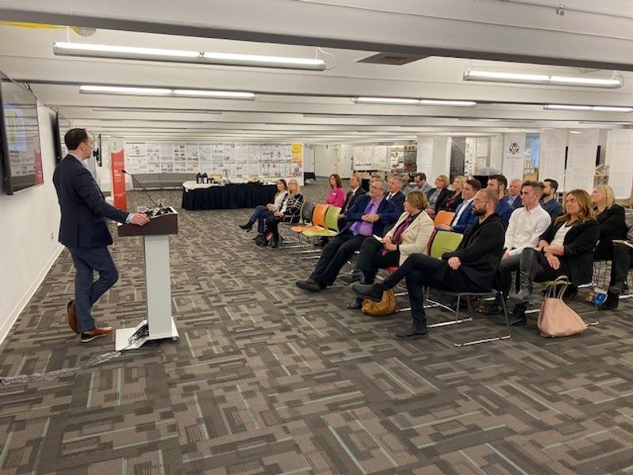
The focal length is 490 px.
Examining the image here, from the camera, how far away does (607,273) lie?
6.27m

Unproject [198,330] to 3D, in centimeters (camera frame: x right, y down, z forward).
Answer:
(-104, 82, 431)

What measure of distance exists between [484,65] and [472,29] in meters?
3.56

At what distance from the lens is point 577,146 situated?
14312mm

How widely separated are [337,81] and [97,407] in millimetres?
5452

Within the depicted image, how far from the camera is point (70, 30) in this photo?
508 centimetres

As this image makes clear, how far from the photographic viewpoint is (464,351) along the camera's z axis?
12.6ft

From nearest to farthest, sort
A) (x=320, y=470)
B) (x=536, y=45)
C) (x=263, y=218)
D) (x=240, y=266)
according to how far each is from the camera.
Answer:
(x=320, y=470), (x=536, y=45), (x=240, y=266), (x=263, y=218)

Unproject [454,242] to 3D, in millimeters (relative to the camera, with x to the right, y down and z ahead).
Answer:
(1279, 48, 4523)

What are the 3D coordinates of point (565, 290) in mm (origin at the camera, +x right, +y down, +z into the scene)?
(2378, 510, 4668)

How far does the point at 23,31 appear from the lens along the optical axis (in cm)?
517

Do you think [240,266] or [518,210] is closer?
[518,210]

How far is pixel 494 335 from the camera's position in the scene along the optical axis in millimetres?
4219

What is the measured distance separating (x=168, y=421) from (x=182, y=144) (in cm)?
2227

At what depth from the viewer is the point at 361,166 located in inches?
1212

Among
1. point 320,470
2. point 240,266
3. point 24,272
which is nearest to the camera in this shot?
point 320,470

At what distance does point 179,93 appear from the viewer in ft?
23.6

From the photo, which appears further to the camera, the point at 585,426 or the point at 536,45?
the point at 536,45

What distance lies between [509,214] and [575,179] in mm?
10475

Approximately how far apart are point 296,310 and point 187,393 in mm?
1840

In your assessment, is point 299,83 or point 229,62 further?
point 299,83

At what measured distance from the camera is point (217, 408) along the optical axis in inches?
118

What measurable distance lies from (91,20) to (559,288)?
14.6ft
